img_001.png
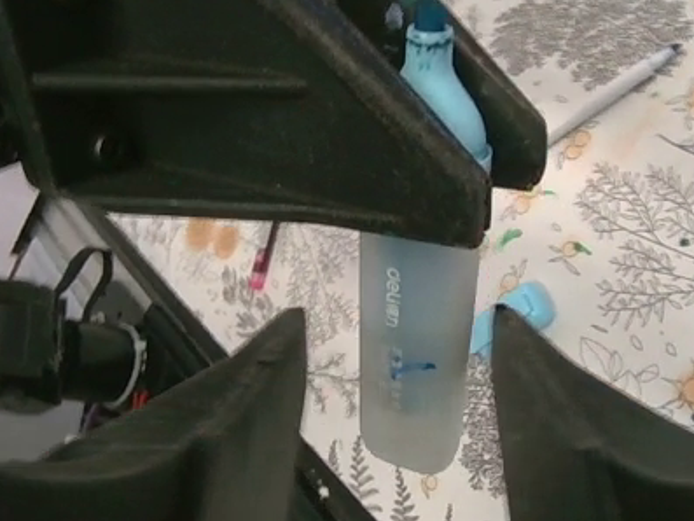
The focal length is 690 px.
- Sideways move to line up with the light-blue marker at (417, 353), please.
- Measured left/right from the fingertips, the light-blue marker at (417, 353) sits 4 millimetres right.
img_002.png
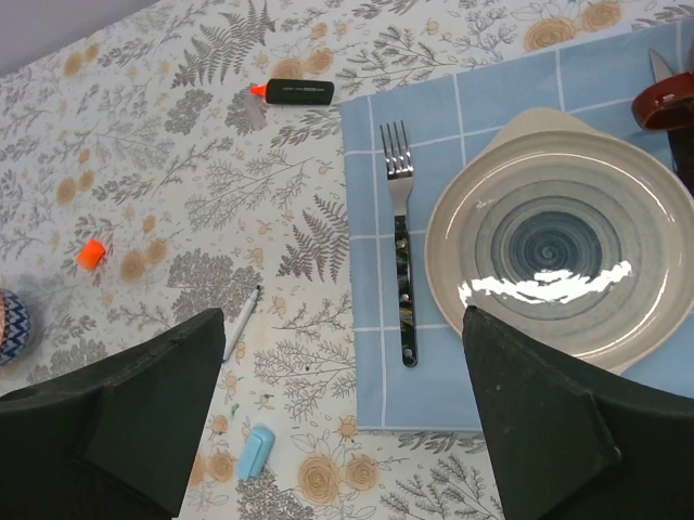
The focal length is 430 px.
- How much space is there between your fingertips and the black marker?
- The distance from the fingertips to the black marker is 355 millimetres.
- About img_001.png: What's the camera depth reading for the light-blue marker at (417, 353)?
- From where the picture was taken, the light-blue marker at (417, 353) is about 136 millimetres away.
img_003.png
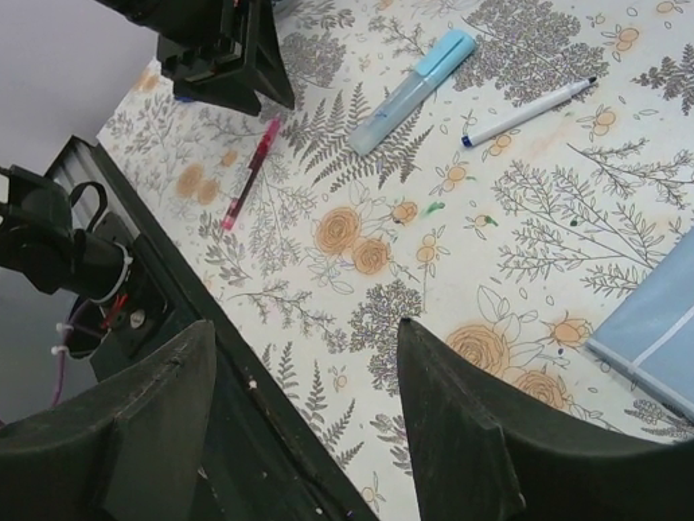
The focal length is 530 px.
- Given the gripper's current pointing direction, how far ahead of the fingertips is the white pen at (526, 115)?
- Along the tool axis, the white pen at (526, 115) sits beyond the tool tip by 215 millimetres.
